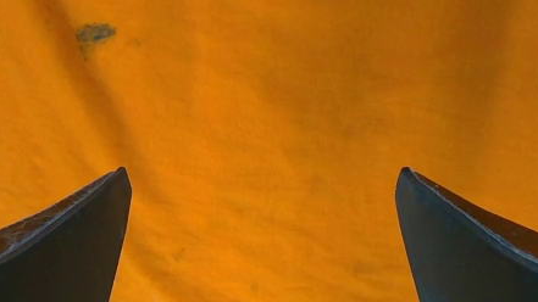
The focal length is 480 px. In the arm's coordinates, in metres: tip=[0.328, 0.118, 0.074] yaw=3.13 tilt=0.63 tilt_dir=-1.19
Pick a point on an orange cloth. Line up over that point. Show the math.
Orange cloth: pixel (311, 10)
Going straight down, the gripper lands at: (301, 126)
Gap right in the image ~ 0.004 m
Gap up in the image ~ 0.050 m
Image right, in the arm's axes = (cos(yaw), sin(yaw)) = (cos(3.13), sin(3.13)) = (-1.000, 0.012)
Image up, in the arm's axes = (-sin(yaw), cos(yaw)) = (-0.012, -1.000)
Move = gap right * image right + gap up * image up = 0.004 * (-1.000, 0.012) + 0.050 * (-0.012, -1.000) = (-0.005, -0.050) m
Target = tip + move = (0.328, 0.118) + (-0.005, -0.050) = (0.323, 0.068) m
Length of the move = sqrt((-0.005)**2 + (-0.050)**2) = 0.050 m
Lined up already (within 0.02 m)? 0.050 >= 0.02, so no
